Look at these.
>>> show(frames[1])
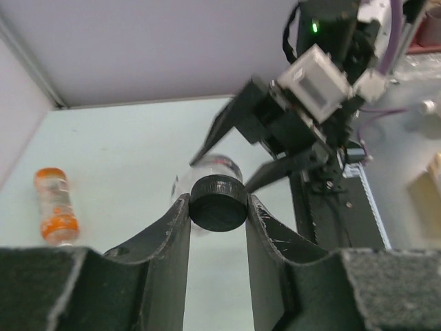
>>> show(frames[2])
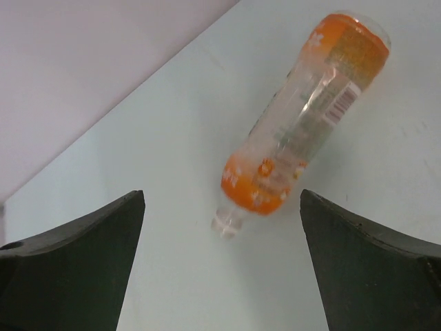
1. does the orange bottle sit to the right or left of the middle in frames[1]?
left
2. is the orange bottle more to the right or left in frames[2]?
right
